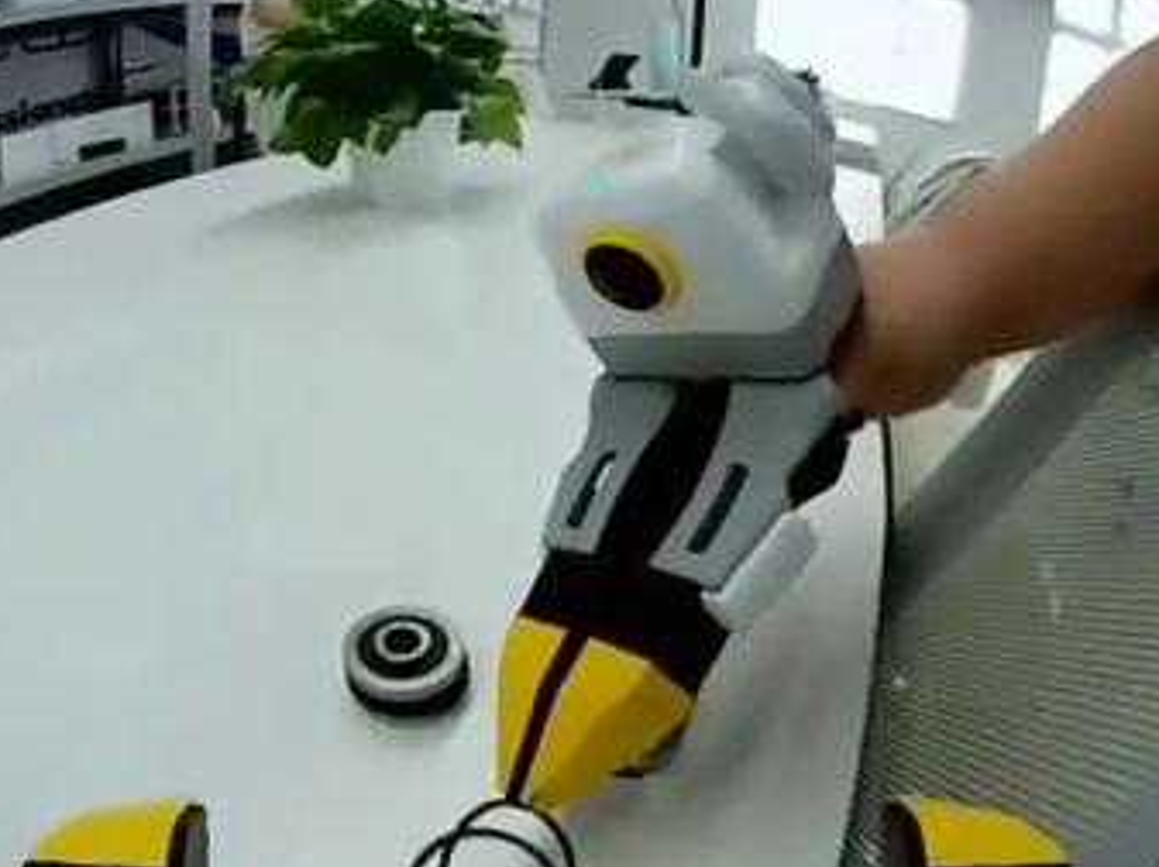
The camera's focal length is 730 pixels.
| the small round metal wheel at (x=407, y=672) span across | 4.1 cm. |
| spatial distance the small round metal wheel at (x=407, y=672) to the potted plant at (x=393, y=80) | 74.3 cm. |
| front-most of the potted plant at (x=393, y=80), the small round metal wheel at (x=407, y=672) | The small round metal wheel. |
